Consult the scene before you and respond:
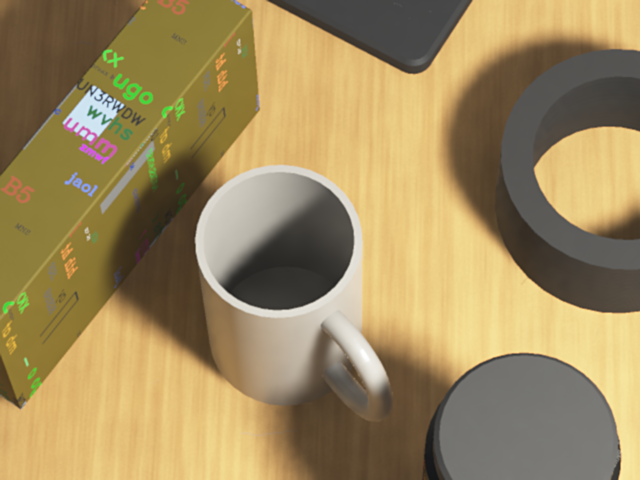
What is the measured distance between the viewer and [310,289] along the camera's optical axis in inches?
41.24

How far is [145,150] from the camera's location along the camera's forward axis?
3.234 ft

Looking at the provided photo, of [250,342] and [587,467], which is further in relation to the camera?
[250,342]

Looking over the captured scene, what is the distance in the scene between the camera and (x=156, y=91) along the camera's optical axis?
3.242 feet

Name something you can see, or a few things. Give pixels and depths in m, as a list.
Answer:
- mug (288, 265): 1.051 m

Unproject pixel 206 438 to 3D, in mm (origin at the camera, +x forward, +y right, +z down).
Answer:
(1025, -48, 83)

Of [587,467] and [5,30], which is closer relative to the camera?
[587,467]

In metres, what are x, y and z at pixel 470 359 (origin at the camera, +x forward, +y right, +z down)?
(1.038, 0.064, 0.051)

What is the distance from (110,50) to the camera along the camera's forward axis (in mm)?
996

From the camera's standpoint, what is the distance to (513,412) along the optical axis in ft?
2.960

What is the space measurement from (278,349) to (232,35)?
0.132 m

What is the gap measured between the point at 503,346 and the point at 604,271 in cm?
6.1

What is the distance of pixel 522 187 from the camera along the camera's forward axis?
101.7 cm

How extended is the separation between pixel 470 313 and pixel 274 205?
10.8 centimetres

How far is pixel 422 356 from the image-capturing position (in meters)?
1.039

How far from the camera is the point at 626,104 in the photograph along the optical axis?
106.1 cm

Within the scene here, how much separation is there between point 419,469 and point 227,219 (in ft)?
0.443

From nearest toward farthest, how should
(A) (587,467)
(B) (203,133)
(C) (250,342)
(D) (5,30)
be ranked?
(A) (587,467), (C) (250,342), (B) (203,133), (D) (5,30)
